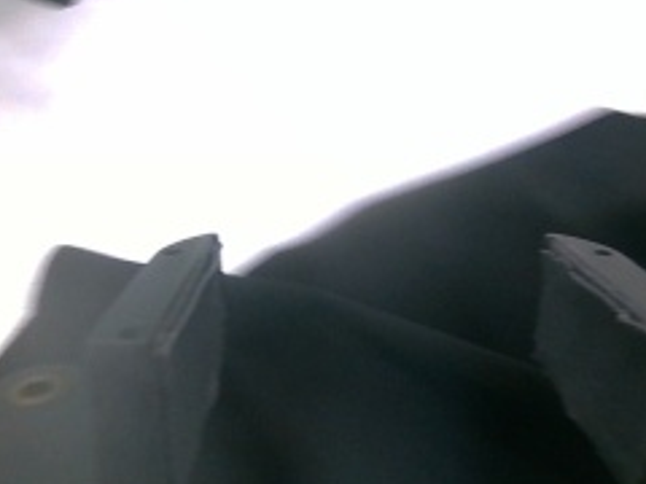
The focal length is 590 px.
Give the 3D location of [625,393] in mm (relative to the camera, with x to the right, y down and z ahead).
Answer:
(40, 20, 76)

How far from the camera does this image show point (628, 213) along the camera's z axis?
16.8 cm

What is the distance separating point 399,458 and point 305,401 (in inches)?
0.98

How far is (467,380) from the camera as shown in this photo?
5.18 inches

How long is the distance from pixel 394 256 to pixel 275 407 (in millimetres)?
56

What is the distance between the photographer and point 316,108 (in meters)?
0.20

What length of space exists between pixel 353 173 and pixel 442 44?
72 mm

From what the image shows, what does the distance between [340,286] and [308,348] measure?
0.02m

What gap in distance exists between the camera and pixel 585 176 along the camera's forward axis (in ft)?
0.58

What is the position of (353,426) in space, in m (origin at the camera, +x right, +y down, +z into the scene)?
(0.007, 0.040, 0.128)

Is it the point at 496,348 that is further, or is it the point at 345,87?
the point at 345,87

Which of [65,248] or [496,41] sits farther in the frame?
[496,41]

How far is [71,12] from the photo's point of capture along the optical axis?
233mm

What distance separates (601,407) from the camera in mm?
81

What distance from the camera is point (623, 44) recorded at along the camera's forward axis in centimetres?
21.6

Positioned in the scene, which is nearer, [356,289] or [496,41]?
[356,289]

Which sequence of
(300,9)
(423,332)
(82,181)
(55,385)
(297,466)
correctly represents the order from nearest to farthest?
(55,385), (297,466), (423,332), (82,181), (300,9)

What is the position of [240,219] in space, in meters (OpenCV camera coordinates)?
(-0.024, -0.007, 0.173)

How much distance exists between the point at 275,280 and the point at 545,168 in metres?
0.09

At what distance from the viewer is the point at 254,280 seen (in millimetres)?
160

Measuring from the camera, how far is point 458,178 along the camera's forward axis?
0.18 metres

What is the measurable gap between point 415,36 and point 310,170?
0.253 ft

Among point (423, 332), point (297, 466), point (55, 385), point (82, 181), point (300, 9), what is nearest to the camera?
point (55, 385)
